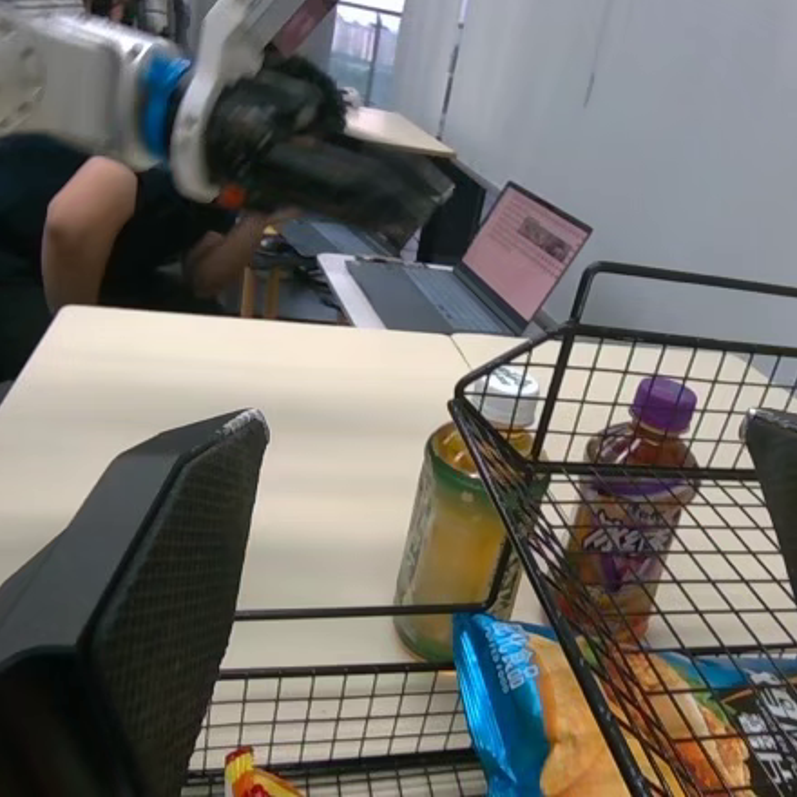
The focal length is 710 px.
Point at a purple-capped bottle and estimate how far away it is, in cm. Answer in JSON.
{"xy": [627, 511], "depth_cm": 34.2}
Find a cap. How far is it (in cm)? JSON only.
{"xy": [663, 403], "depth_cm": 34.0}
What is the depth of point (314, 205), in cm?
31.0
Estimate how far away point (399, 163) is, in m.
0.309
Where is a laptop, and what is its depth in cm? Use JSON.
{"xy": [528, 243], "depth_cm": 124.0}
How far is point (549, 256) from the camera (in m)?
1.175
